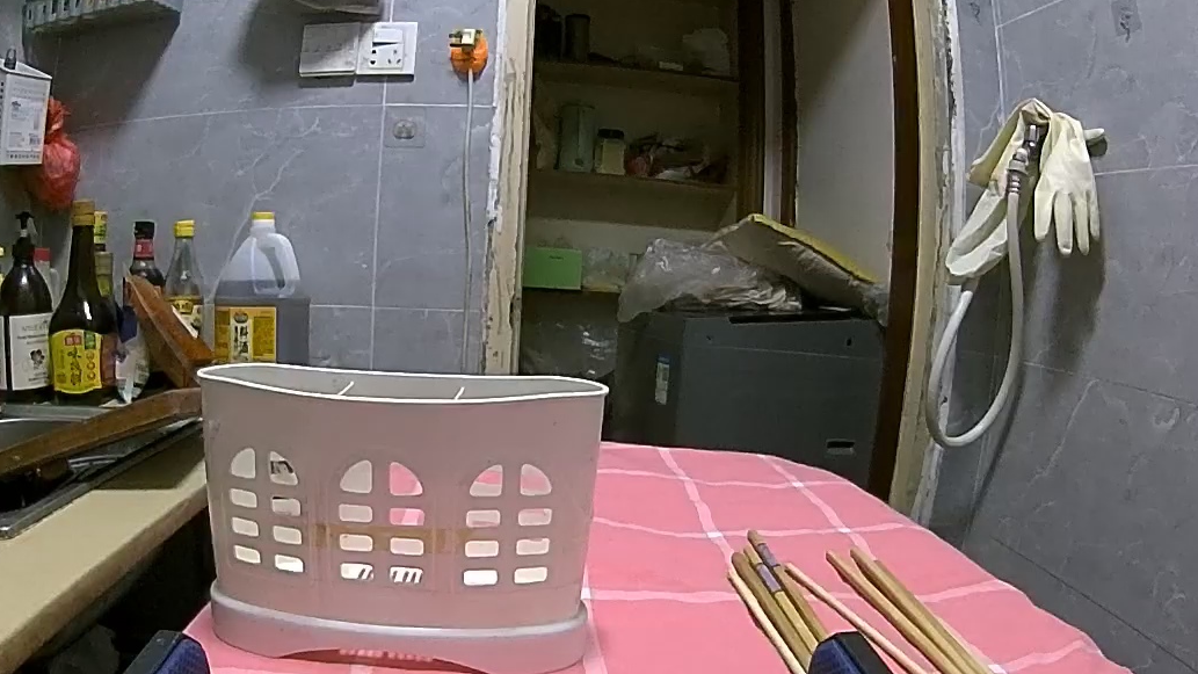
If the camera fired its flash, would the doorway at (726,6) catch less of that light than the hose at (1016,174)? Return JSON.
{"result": "yes"}
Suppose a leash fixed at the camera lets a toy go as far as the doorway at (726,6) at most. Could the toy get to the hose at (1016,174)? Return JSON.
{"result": "yes"}
